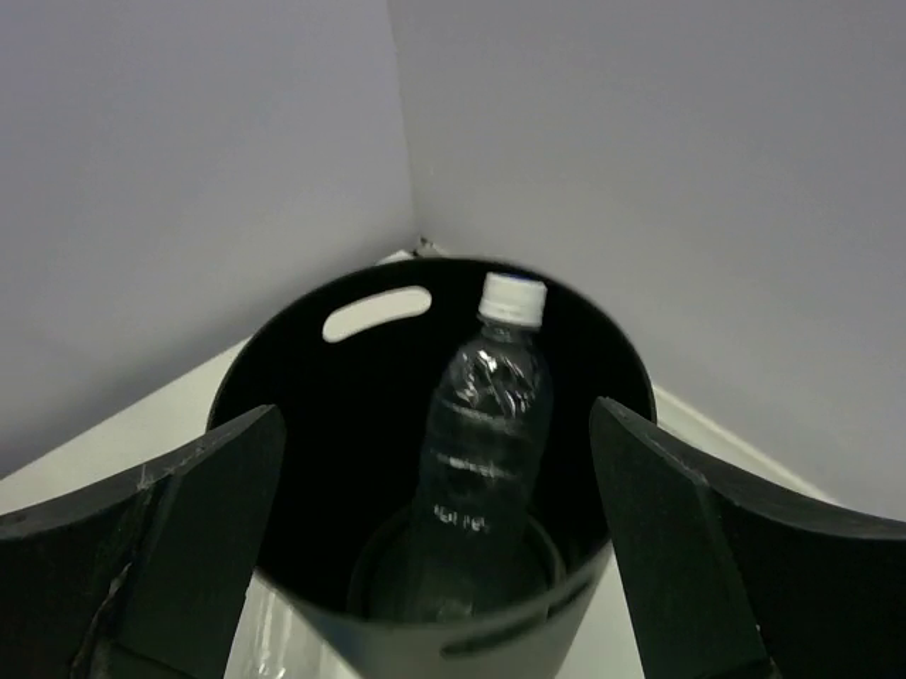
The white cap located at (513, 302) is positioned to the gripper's right.
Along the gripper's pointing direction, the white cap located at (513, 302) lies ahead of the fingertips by 9.4 cm.
